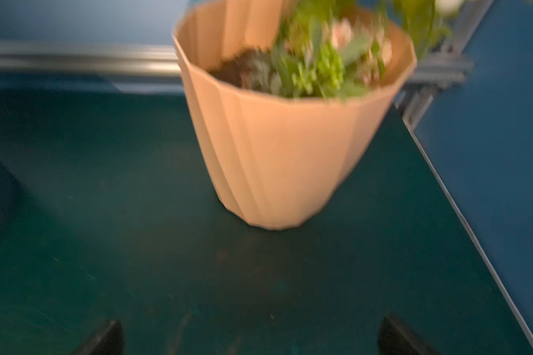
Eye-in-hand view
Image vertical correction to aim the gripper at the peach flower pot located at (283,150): up
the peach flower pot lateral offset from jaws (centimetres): right 3.2
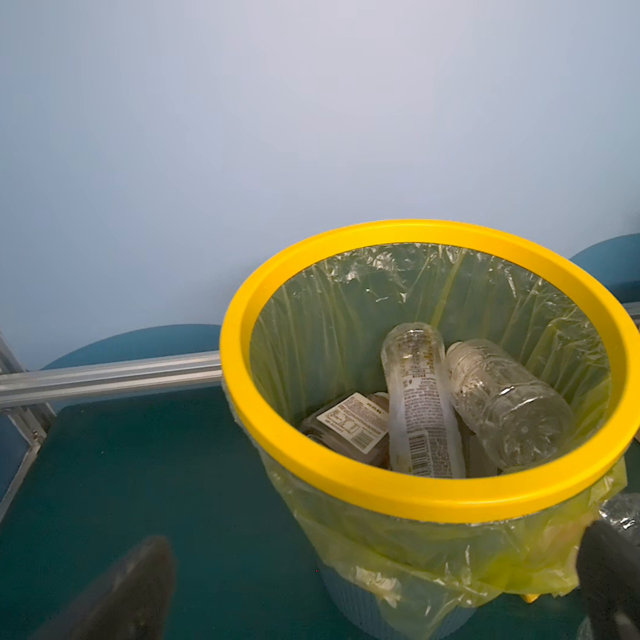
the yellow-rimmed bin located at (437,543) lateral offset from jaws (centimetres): right 3.4
